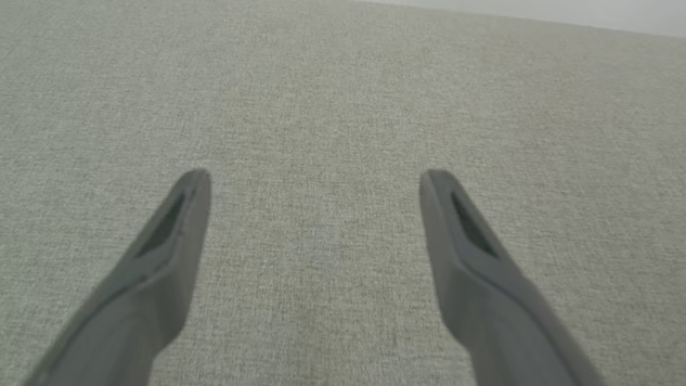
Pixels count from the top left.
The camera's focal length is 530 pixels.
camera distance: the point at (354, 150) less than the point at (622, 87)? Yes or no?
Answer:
yes
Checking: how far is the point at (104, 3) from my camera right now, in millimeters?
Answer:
about 381 mm
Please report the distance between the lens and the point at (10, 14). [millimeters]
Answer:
about 363 mm
